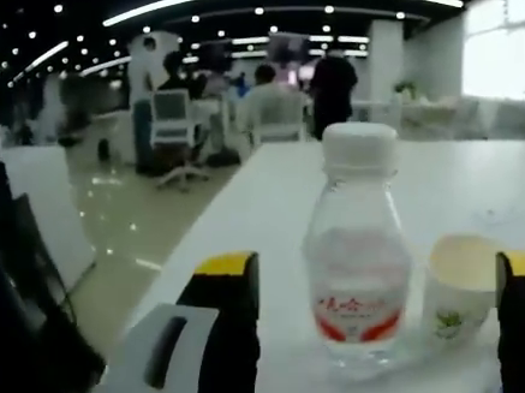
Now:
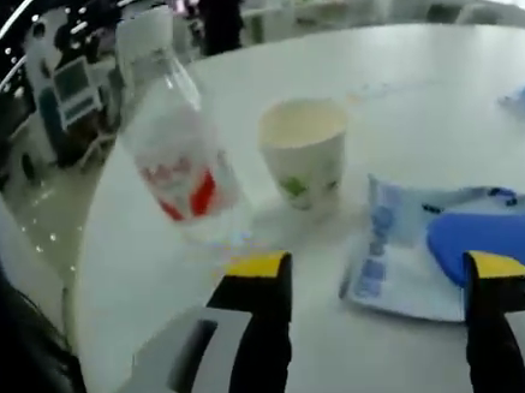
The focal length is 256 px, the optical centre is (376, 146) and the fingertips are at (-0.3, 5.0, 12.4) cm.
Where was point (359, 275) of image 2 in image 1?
out of view
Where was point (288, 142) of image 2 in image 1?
[456, 282]
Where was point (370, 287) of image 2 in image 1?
out of view
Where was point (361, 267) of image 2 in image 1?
out of view
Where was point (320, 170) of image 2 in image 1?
[480, 310]
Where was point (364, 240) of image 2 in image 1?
[496, 368]
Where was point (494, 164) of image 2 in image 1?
out of view
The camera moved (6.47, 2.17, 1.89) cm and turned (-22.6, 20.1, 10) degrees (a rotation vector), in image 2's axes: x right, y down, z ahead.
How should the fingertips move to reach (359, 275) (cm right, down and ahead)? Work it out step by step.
Match in image 1: out of view, so can't triangulate
Estimated depth ≈ 14.4 cm
Right of the camera ≈ -1.0 cm
Down from the camera ≈ 7.9 cm
From the fingertips = (right, down, depth) - fingertips = (-1.0, 7.9, 14.4) - (-0.3, 5.0, 12.4) = (-0.7, 2.9, 2.0) cm
If I closed now, would that point be between the fingertips? no
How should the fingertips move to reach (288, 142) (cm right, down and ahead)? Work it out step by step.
Match in image 1: (456, 282)
Lens distortion: too large to triangulate
Estimated depth ≈ 16.7 cm
Right of the camera ≈ -5.9 cm
Down from the camera ≈ -0.3 cm
From the fingertips = (right, down, depth) - fingertips = (-5.9, -0.3, 16.7) - (-0.3, 5.0, 12.4) = (-5.6, -5.3, 4.3) cm
If I closed now, would that point be between the fingertips? no
